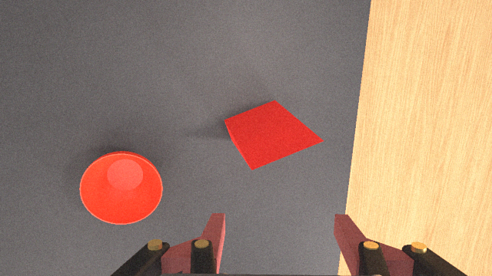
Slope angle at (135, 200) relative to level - 52°
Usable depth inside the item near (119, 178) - 5.0 centimeters
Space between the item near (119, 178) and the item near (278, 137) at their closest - 11.4 centimeters
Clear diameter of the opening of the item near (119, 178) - 10.6 centimeters
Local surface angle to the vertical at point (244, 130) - 0°
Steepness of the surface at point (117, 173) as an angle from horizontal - 0°
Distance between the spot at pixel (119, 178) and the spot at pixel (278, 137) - 26.2 centimeters
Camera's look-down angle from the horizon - 67°
